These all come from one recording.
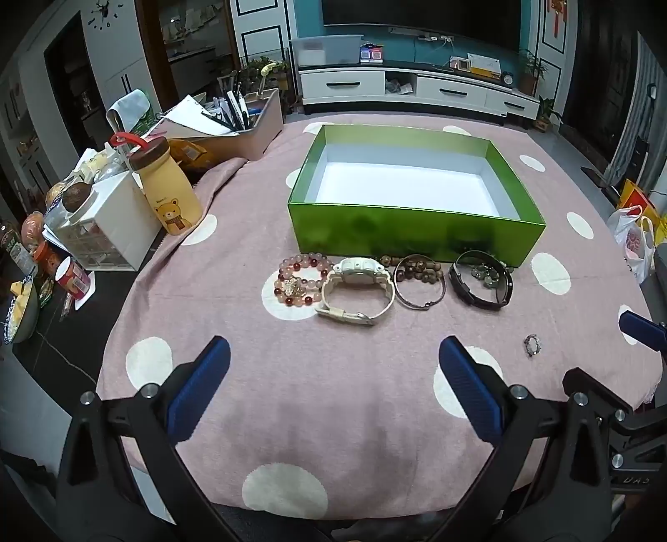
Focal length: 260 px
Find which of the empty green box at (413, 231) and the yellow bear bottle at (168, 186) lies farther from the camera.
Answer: the yellow bear bottle
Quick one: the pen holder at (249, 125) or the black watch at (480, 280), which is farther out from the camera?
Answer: the pen holder
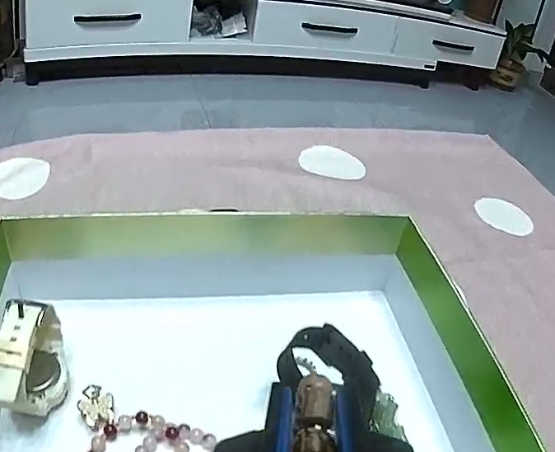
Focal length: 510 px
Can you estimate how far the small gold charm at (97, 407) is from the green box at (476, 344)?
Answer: 21.3 centimeters
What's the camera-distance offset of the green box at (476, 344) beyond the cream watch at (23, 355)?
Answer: 3.4 centimeters
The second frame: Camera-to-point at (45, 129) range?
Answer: 140.7 centimeters
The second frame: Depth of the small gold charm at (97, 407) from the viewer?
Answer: 25.5 centimeters
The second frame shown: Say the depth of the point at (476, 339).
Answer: 25.9 centimeters
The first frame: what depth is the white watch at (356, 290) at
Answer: 26.1 centimeters
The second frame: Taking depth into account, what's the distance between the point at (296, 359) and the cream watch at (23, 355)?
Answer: 14.6 centimeters
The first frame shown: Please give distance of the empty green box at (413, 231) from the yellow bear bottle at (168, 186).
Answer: 31.3 centimeters
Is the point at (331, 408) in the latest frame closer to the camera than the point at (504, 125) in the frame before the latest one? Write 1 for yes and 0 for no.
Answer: 1
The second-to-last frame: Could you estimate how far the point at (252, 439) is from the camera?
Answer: 17.3 centimeters
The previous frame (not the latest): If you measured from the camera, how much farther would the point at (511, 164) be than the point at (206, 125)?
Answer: 6.0 centimeters
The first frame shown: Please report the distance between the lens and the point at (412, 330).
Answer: 22.8 centimeters
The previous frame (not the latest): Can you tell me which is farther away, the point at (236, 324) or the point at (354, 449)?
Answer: the point at (236, 324)
